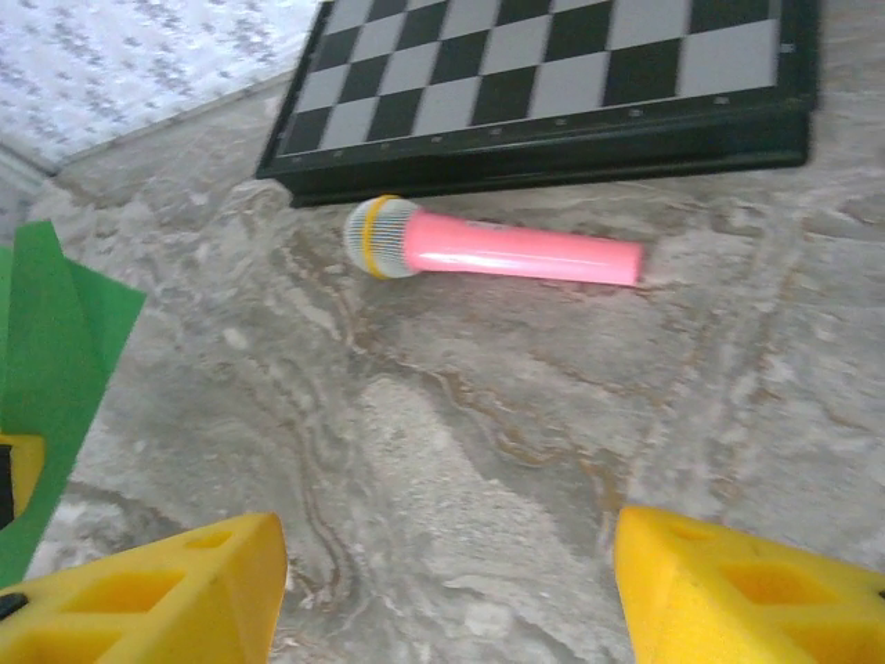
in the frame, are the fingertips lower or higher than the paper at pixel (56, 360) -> The fingertips are lower in the frame.
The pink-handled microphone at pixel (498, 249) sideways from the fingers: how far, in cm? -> Maybe 3.0 cm right.
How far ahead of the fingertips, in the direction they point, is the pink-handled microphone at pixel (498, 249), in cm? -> 21.9 cm in the pointing direction.
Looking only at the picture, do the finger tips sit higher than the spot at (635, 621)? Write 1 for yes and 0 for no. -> 1.
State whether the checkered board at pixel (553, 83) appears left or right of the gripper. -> Right, that's it.
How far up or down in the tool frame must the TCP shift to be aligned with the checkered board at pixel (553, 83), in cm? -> It's 7.0 cm up.
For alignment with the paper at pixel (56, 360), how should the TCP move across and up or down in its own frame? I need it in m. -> You'd move 0.197 m left and 0.056 m down.
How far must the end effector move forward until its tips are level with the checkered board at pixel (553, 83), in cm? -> Looks like 27.1 cm.
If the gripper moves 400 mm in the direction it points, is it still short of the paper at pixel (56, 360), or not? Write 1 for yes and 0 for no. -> 0
